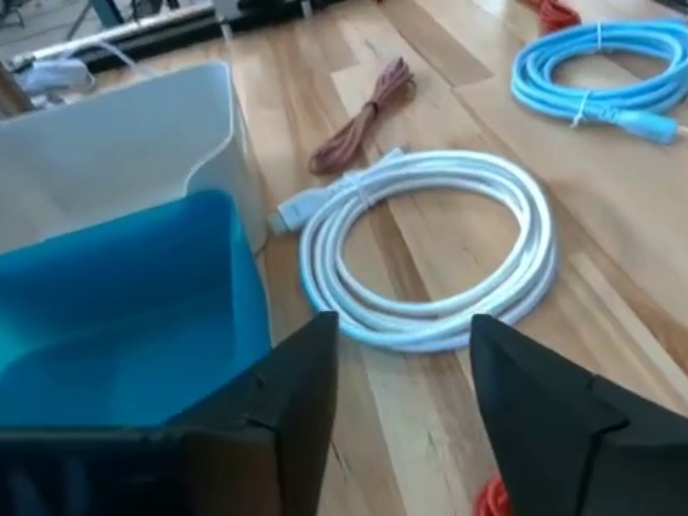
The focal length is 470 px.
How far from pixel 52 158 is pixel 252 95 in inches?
7.74

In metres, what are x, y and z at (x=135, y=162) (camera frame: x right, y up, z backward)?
(-0.163, 0.075, -0.373)

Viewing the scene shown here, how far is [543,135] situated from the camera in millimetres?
326

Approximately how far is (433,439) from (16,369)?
0.250 meters

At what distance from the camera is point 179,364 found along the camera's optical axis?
26.1 cm

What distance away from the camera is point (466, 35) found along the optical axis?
46.9 cm

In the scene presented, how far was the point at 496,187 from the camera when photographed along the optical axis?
28.4 cm

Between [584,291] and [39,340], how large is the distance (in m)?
0.316

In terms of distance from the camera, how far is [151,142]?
365 millimetres

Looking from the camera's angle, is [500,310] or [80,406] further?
[80,406]

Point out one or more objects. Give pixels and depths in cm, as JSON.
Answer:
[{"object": "teal bin", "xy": [80, 316], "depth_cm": 28.6}, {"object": "white coil", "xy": [430, 250], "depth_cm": 27.6}]

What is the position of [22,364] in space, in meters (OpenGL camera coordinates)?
(-0.192, -0.064, -0.286)

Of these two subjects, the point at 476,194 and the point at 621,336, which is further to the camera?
the point at 476,194

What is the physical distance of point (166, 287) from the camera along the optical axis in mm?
284

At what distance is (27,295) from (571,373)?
290mm

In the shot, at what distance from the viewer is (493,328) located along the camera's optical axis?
3.76 inches

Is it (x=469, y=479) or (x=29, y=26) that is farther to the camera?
(x=29, y=26)

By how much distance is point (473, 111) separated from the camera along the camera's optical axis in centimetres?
36.8
